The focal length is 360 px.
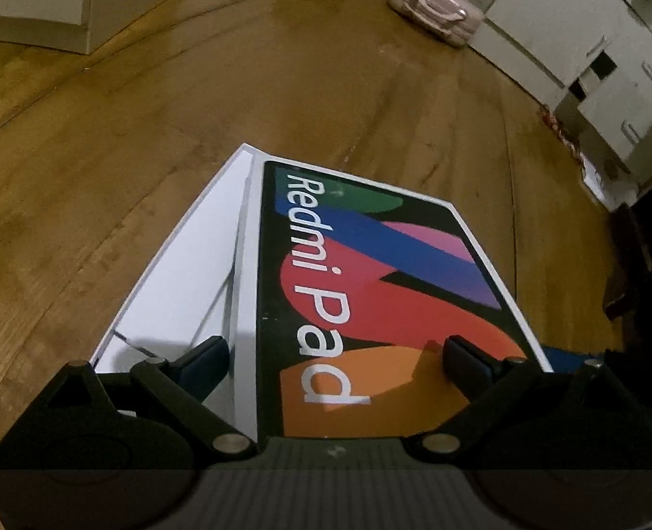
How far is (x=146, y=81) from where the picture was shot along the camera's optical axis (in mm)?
311

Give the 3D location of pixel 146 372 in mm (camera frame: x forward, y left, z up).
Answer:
(89, 52, -30)

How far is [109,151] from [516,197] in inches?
21.38

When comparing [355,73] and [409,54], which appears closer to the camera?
[355,73]

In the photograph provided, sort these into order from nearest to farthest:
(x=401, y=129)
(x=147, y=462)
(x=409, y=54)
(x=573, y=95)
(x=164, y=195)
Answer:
1. (x=147, y=462)
2. (x=164, y=195)
3. (x=401, y=129)
4. (x=409, y=54)
5. (x=573, y=95)

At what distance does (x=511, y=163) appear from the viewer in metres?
0.55

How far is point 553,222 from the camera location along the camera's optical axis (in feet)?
1.72

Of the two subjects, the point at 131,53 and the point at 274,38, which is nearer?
the point at 131,53

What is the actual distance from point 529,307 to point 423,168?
214 mm

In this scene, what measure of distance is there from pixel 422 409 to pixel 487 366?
0.136ft

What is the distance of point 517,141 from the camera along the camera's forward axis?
63.7cm

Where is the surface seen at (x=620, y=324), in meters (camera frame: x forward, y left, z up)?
(0.486, -0.553, -0.108)

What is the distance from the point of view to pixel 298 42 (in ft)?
1.55

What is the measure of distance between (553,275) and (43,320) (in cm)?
57.9

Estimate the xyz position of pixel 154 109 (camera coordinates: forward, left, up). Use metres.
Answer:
(0.295, 0.169, 0.154)

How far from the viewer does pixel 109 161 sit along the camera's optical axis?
24.9 cm

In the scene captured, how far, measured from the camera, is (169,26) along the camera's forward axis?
1.250ft

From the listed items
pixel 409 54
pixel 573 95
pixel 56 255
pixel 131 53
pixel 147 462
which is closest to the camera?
pixel 147 462

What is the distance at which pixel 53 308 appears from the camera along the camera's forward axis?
0.593ft

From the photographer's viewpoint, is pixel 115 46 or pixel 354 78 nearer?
pixel 115 46

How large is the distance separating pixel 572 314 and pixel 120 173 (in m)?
0.57

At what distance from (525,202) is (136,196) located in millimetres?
540

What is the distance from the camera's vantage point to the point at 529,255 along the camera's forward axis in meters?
0.43
